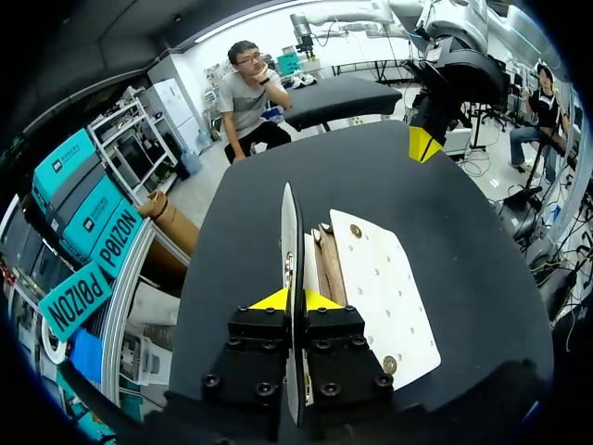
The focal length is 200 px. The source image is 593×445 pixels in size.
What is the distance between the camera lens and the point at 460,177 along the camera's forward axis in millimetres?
330

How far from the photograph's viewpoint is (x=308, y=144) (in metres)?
0.629

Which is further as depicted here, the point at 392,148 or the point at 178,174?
the point at 178,174

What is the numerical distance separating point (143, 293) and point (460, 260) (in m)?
1.351

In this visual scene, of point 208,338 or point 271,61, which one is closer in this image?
point 208,338

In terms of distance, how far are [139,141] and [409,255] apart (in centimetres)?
376.9

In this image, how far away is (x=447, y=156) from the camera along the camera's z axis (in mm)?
389

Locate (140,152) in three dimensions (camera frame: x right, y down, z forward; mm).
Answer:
(-2609, -1144, 2369)

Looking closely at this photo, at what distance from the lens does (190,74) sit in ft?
11.053

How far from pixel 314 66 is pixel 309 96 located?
11.257 ft

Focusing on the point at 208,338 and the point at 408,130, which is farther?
the point at 408,130

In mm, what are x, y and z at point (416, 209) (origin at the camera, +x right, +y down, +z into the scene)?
(228, -20, 322)

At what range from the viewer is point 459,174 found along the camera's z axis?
13.26 inches

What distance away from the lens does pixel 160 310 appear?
36.33 inches

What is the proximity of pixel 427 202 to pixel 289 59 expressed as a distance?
472.0cm

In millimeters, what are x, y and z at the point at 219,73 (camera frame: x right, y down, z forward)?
(-1909, -3647, 3577)

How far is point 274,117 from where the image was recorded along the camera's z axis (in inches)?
136.61

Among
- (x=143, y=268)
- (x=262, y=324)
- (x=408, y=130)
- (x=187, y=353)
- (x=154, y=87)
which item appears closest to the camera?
(x=262, y=324)

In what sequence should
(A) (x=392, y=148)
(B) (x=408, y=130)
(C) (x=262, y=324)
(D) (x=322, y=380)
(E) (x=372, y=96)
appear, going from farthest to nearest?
(E) (x=372, y=96) > (B) (x=408, y=130) > (A) (x=392, y=148) > (C) (x=262, y=324) > (D) (x=322, y=380)

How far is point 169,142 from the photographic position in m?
3.133

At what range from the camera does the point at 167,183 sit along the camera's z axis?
3081 mm

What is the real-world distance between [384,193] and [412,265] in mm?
172

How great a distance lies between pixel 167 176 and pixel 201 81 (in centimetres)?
275.5
